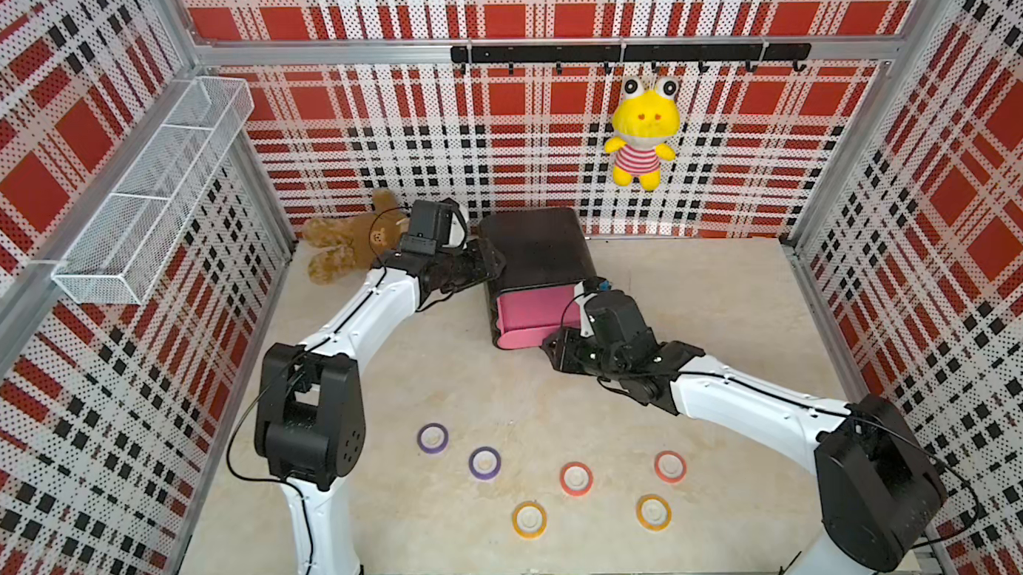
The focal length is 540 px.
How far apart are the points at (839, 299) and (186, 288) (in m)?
1.262
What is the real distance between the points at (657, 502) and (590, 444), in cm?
14.1
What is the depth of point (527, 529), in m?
0.837
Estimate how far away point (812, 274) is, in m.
1.231
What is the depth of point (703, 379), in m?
0.597
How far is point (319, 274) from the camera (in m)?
1.089
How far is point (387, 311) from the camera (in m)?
0.629
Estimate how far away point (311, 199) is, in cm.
121.1
